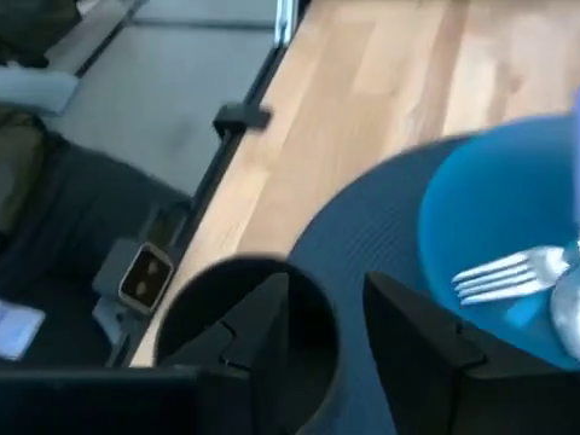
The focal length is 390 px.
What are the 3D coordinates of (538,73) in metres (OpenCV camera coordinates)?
(0.226, -0.131, 0.356)

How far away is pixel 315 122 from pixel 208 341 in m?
0.338

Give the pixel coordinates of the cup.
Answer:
(311, 328)

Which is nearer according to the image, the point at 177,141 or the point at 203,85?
the point at 177,141

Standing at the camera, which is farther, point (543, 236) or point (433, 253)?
point (543, 236)

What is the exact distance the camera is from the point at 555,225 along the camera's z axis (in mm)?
266

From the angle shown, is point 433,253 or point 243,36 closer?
point 433,253

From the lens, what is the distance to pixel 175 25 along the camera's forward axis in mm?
2076

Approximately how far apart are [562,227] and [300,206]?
18.9 cm

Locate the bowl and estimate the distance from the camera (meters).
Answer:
(527, 230), 0.276 meters

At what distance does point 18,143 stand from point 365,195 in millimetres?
585

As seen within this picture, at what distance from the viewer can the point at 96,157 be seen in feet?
2.346

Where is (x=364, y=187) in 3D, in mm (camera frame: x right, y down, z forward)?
(62, -25, 326)

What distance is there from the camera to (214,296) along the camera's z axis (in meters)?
0.181

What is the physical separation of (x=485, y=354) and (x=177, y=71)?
79.63 inches

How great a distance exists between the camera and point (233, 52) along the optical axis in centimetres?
184.9

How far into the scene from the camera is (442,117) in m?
0.352

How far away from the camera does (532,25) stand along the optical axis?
0.387 metres

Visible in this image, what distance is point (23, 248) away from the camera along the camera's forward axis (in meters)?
0.597
